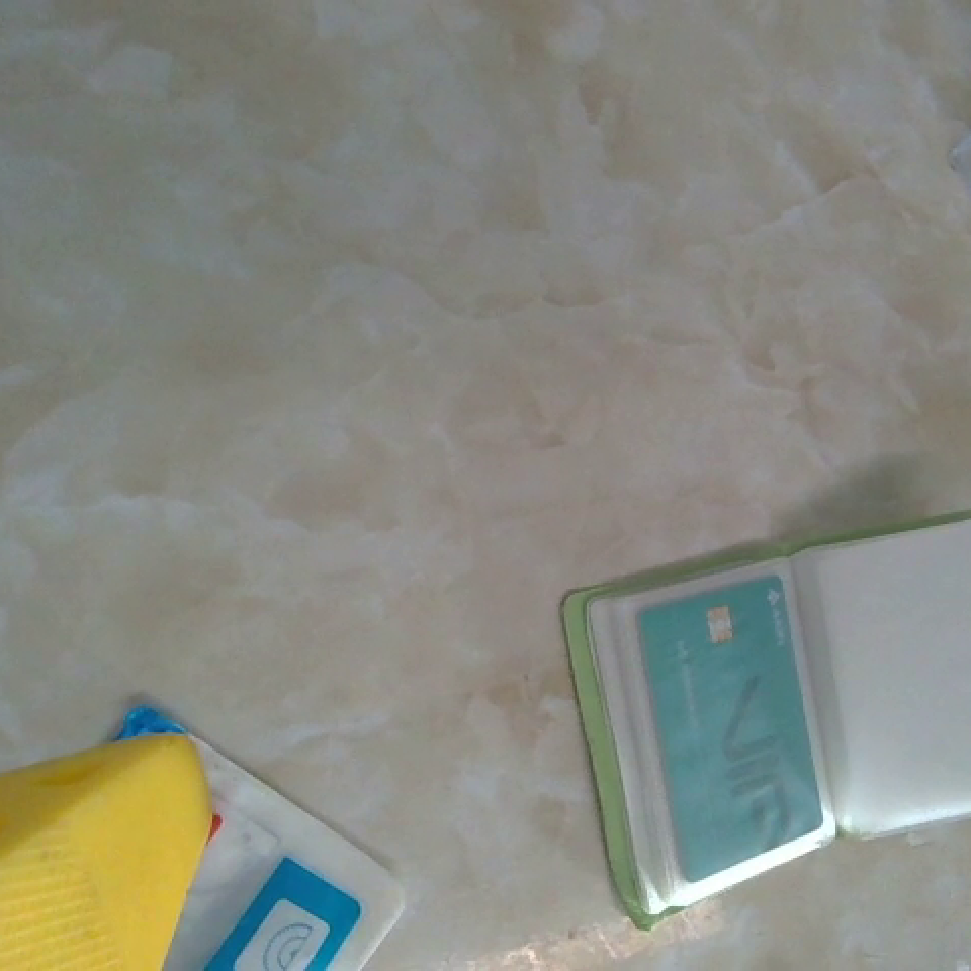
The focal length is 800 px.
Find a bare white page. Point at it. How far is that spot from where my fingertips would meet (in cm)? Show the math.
Where the fingertips would meet: pixel (602, 782), depth ≈ 9.4 cm
Bare white page: pixel (903, 668), depth ≈ 26.3 cm
Ahead = object depth - fingertip depth = 26.3 - 9.4 = 16.9 cm
Right of the fingertips ≈ 10.1 cm
Down from the fingertips ≈ 2.4 cm
Distance = √(ahead² + right² + down²) = √(16.9² + 10.1² + 2.4²) = 19.8 cm
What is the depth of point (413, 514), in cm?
22.3
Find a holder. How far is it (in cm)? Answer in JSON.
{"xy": [601, 769], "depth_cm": 23.9}
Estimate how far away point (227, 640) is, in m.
0.200
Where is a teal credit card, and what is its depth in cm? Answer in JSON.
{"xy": [731, 729], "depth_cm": 25.0}
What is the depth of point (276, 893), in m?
0.197
